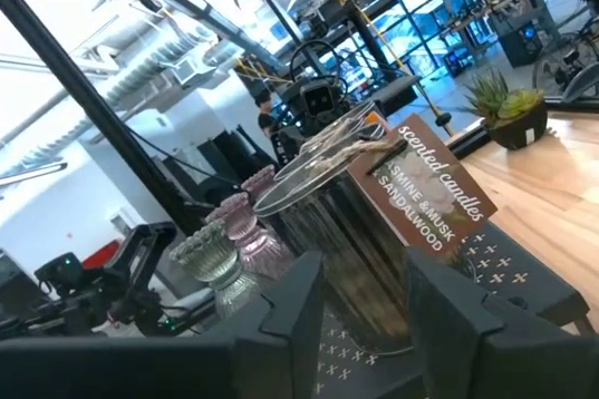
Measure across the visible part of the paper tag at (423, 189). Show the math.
Physical size ≈ 3.8 cm
Edge pixels: (387, 220), (457, 161)
Apparent size = sqrt((457 - 387)^2 + (220 - 161)^2) = 92 px
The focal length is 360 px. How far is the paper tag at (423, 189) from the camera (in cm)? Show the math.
Depth = focal length * physical size / apparent size = 360 * 3.8 / 92 = 14.9 cm
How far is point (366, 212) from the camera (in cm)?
14.7
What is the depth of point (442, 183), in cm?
14.6
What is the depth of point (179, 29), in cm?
341.8
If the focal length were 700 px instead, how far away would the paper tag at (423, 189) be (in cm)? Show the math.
Depth = focal length * physical size / apparent size = 700 * 3.8 / 92 = 28.9 cm
